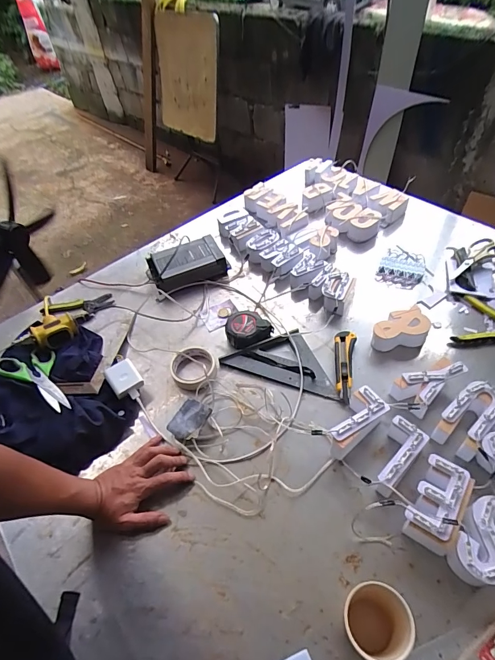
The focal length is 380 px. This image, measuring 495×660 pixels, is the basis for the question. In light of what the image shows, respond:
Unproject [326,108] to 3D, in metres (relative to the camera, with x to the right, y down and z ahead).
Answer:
(0.443, -1.243, 2.127)

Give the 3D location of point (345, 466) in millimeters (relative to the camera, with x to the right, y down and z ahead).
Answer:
(159, 222, 617)

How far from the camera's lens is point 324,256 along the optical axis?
0.931 meters

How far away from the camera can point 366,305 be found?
34.11 inches

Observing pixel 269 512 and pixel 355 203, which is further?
pixel 355 203

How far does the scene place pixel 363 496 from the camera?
58.6 centimetres

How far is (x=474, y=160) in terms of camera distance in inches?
62.35

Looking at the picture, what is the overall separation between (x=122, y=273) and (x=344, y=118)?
145.9 centimetres

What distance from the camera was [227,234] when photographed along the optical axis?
1.009 metres

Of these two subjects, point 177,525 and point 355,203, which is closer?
point 177,525

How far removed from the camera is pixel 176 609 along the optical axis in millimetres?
513

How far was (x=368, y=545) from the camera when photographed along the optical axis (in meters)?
0.543

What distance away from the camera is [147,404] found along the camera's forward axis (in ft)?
2.425

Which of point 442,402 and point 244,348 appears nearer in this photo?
point 442,402

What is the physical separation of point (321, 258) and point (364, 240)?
18.4 centimetres

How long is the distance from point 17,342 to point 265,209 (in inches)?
28.46

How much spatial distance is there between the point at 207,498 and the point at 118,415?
0.225m

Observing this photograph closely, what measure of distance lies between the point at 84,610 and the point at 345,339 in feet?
2.024

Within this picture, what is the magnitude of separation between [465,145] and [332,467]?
1.585m

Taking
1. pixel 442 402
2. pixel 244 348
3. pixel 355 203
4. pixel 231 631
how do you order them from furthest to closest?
pixel 355 203
pixel 244 348
pixel 442 402
pixel 231 631

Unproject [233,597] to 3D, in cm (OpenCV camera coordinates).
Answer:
(-1.9, 36.3, 51.4)

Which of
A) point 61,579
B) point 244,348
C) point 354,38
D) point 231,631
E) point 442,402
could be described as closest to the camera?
point 231,631

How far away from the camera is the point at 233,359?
765 millimetres
